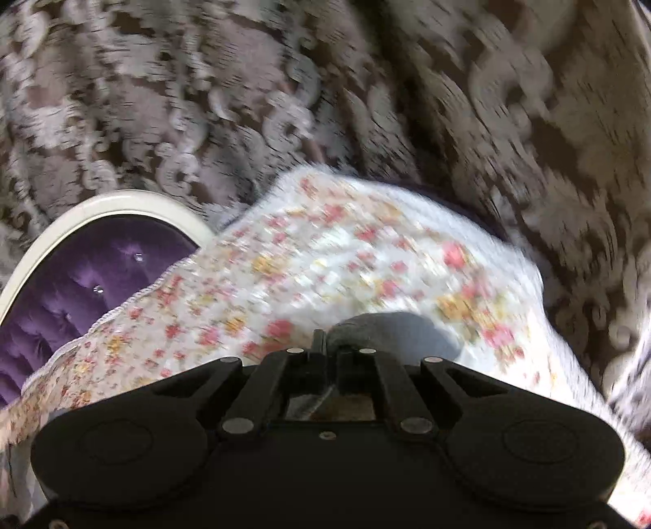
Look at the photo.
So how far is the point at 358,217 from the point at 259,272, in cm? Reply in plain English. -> They're about 11.8 cm apart.
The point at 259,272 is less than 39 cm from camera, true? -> Yes.
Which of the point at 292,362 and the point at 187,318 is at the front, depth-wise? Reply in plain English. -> the point at 292,362
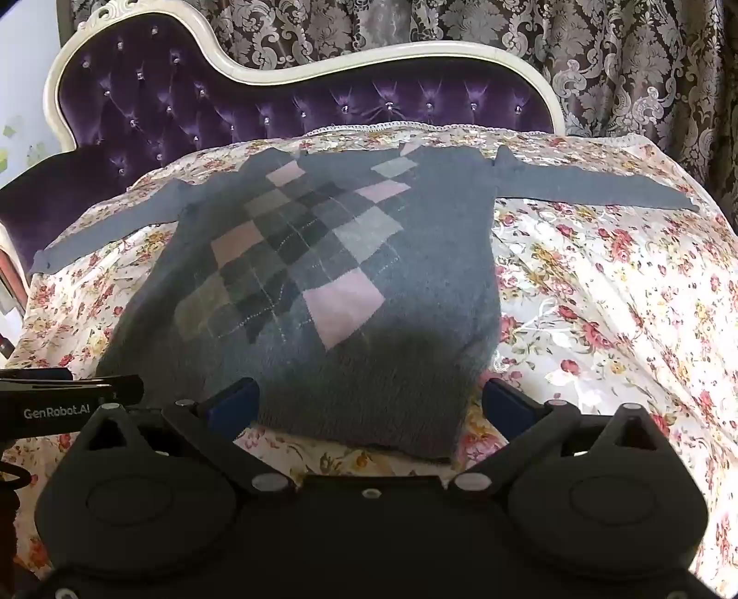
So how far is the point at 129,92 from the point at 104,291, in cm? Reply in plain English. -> They're about 59.0 cm apart.
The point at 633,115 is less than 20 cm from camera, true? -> No.
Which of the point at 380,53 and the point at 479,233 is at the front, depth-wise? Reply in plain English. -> the point at 479,233
